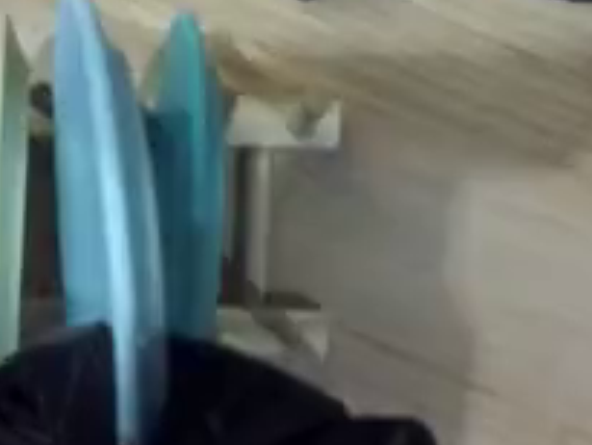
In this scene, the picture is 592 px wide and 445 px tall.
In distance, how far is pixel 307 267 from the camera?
0.358 metres

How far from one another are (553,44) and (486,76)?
0.023 m

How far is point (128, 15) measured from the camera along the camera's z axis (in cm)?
35.4

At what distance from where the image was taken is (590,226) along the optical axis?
36.5 centimetres

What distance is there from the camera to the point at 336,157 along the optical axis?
0.359 meters

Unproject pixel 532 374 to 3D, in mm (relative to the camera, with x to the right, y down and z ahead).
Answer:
(76, 50, 363)

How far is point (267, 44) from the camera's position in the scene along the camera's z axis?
357 millimetres

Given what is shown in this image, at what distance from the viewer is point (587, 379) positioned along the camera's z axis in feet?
1.196

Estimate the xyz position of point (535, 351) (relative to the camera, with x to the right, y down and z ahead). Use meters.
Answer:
(0.077, 0.043, 0.363)

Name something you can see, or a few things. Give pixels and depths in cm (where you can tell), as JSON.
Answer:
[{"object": "dish rack", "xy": [272, 131], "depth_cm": 34.1}, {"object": "cream plate", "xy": [4, 180], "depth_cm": 23.5}, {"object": "teal plate", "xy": [186, 151]}, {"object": "light blue plate", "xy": [90, 180]}]

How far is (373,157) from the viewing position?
0.360 meters

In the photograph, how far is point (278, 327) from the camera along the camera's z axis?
342 mm
